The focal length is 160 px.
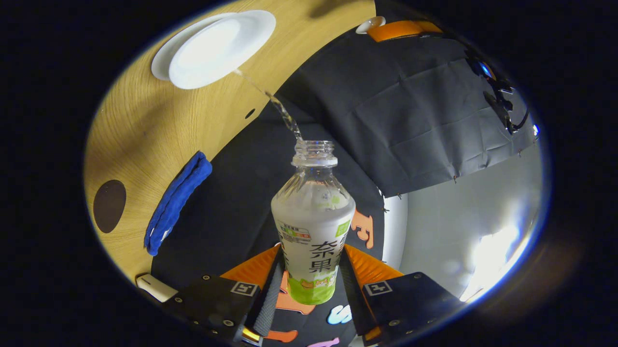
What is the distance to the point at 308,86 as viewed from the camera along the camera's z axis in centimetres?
68.7

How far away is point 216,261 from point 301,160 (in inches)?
18.15

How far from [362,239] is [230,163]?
82.2cm

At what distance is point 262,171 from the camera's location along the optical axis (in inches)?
22.11

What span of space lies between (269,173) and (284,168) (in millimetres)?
69

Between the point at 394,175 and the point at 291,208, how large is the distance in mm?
1271

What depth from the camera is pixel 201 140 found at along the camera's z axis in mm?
248

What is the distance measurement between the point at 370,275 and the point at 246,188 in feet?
1.625

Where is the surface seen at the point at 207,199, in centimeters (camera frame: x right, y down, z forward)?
(-31.7, 7.7, 40.0)

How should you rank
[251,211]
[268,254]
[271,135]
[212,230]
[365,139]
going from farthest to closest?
1. [365,139]
2. [271,135]
3. [251,211]
4. [212,230]
5. [268,254]

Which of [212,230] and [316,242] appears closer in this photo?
[316,242]

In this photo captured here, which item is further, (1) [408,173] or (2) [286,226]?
(1) [408,173]

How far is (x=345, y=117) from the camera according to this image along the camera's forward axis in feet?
2.709

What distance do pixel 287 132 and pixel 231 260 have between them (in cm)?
63.2

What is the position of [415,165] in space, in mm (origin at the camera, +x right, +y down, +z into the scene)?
(841, -111, 1029)

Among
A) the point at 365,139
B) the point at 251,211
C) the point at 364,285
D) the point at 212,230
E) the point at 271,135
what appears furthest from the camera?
the point at 365,139

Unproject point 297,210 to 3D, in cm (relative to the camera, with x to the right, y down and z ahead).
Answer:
(-0.7, 2.0, 8.1)

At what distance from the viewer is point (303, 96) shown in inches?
28.20

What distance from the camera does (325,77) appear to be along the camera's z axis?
0.670 metres

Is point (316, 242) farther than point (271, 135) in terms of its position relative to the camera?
No

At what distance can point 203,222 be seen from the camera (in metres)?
0.360

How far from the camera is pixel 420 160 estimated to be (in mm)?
982

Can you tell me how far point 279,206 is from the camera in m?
0.087
